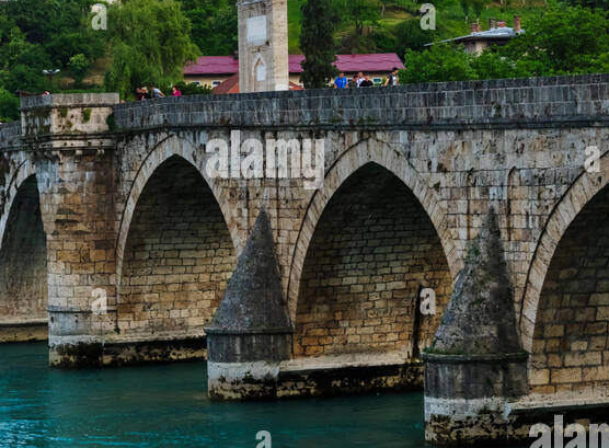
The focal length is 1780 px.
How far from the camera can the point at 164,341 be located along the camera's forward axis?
4327cm

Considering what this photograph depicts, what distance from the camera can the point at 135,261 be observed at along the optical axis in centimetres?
4293

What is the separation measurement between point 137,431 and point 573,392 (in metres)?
9.04

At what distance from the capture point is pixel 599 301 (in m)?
28.2

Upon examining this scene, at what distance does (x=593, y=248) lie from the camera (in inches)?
1080

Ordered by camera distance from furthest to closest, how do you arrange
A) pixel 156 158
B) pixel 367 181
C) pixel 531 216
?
1. pixel 156 158
2. pixel 367 181
3. pixel 531 216

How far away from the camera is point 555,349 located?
1103 inches

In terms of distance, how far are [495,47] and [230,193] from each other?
4449 cm

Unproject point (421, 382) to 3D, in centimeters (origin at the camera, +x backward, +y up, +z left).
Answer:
(-3643, -325, -238)

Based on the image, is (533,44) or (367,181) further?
(533,44)

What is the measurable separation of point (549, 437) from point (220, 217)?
16.7m

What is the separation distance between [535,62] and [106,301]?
2943 cm

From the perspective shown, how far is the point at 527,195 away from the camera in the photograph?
27.5 metres

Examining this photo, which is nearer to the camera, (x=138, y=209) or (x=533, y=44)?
(x=138, y=209)

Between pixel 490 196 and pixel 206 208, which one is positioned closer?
pixel 490 196

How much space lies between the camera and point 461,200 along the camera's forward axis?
95.0 feet

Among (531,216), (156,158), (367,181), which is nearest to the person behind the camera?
(531,216)

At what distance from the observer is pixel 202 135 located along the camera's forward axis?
125ft

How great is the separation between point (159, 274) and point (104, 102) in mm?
4435

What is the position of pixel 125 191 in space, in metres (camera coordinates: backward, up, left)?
(-42.60, 0.79, 4.30)

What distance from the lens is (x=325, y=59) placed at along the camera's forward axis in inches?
3078

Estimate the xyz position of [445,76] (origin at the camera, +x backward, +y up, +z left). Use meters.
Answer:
(-72.73, 6.04, -5.75)

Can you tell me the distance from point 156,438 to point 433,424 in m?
6.15
